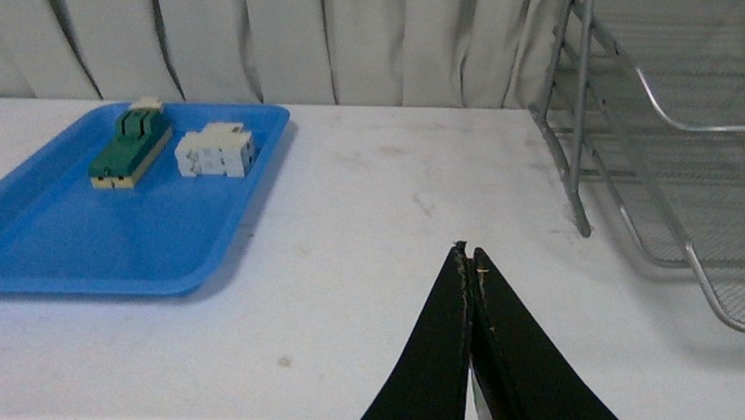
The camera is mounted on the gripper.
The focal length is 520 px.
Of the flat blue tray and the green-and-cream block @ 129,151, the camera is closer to the flat blue tray.
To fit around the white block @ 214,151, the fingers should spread 8.4 centimeters.
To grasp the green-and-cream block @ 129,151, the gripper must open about 5.5 centimeters.
